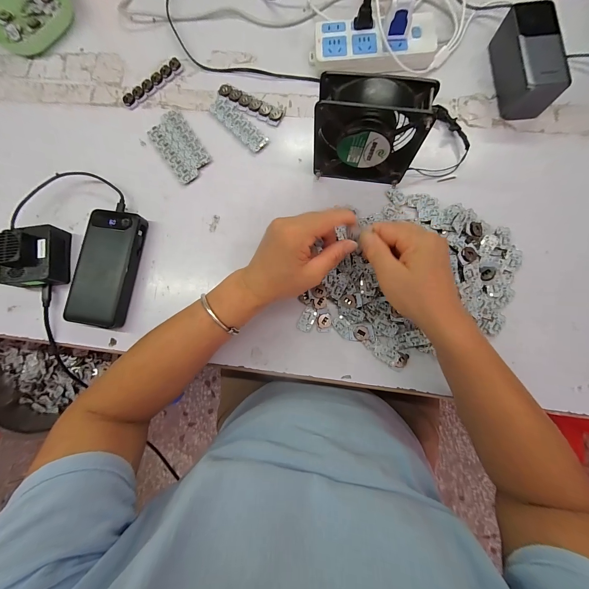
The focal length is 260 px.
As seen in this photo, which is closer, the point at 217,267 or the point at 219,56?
the point at 217,267

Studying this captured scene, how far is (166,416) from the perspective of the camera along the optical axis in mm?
1086

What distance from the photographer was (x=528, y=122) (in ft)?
1.210

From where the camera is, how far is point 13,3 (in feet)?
1.496

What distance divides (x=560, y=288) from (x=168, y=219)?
535mm

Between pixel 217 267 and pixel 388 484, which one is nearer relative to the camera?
pixel 388 484

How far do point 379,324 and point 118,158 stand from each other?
1.494 ft

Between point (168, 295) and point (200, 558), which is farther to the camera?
point (168, 295)

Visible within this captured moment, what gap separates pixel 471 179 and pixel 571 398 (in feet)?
0.987

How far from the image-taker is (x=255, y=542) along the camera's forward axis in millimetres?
197

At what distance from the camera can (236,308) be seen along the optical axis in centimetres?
26.4

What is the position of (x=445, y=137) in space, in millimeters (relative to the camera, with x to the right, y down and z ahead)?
(216, -225, 376)

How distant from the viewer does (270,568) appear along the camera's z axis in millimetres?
188

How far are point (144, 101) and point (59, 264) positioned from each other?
0.281 meters

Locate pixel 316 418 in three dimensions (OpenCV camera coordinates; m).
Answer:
(0.028, 0.158, 0.334)

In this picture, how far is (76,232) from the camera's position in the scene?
1.287ft

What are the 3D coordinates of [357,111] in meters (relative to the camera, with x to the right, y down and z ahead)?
(0.071, -0.207, 0.298)

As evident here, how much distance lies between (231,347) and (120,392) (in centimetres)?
12.9

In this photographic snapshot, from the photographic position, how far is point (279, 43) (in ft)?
1.376

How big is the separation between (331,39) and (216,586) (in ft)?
1.983

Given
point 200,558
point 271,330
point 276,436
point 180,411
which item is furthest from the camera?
point 180,411

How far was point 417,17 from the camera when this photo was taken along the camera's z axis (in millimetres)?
373

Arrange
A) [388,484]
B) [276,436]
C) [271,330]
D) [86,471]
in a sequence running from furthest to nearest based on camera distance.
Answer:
[271,330] → [276,436] → [388,484] → [86,471]
